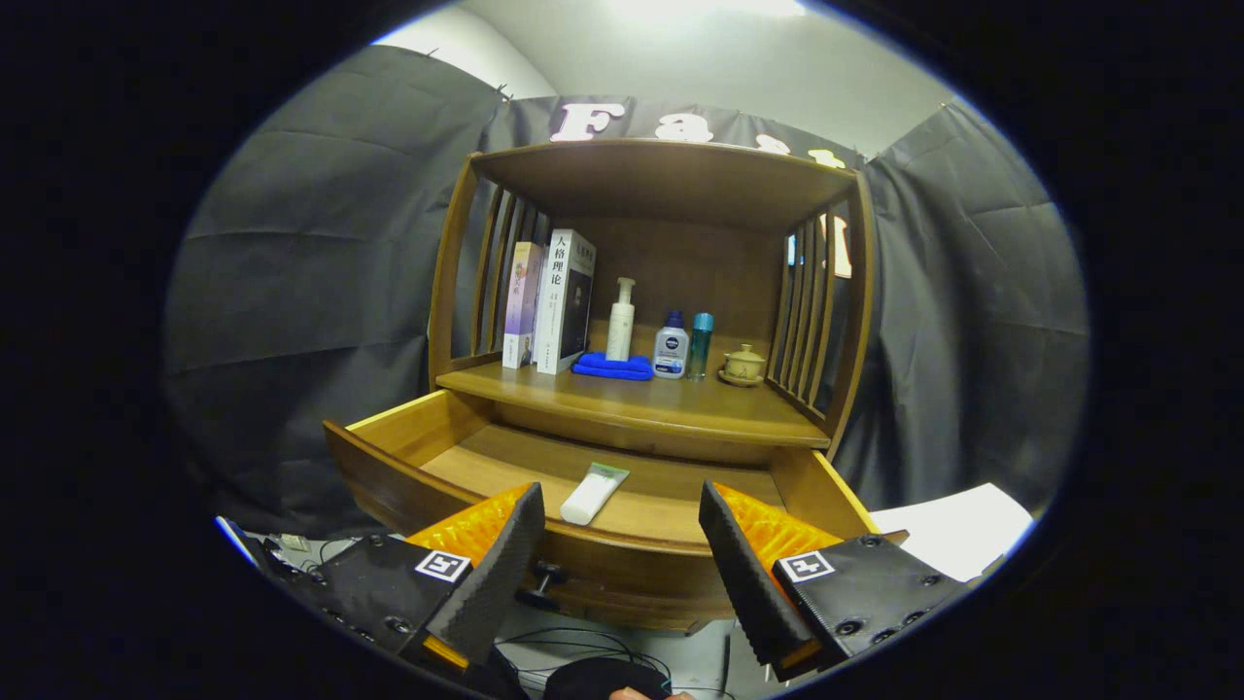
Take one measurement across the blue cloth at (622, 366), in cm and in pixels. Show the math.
Actual span ≈ 12.9 cm
Endpoints: (575, 363), (650, 369)
Span in the image = √((650 − 575)² + (369 − 363)²) = 75 px
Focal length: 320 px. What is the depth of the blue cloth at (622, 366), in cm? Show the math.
Distance from the camera = focal length × actual span / span in the image = 320 × 12.9 / 75 = 55.0 cm
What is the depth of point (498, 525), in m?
0.10
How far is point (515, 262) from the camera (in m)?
0.48
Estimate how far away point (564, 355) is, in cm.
53.5
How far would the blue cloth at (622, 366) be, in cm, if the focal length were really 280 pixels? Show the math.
Distance from the camera = focal length × actual span / span in the image = 280 × 12.9 / 75 = 48.2 cm
